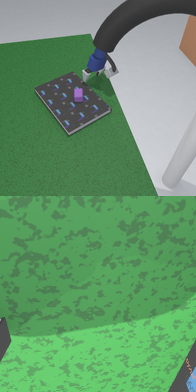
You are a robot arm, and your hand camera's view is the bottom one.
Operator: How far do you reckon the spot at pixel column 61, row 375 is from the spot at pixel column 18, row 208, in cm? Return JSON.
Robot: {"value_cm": 7.4}
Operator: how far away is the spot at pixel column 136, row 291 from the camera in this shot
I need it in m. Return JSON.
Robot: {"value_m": 0.100}
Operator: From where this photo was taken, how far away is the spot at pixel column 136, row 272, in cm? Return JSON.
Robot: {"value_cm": 9.4}
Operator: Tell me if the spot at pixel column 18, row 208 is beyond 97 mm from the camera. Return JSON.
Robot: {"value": false}
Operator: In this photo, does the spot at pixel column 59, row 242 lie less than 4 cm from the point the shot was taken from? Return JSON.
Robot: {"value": false}
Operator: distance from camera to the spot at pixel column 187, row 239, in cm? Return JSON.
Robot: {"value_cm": 8.8}
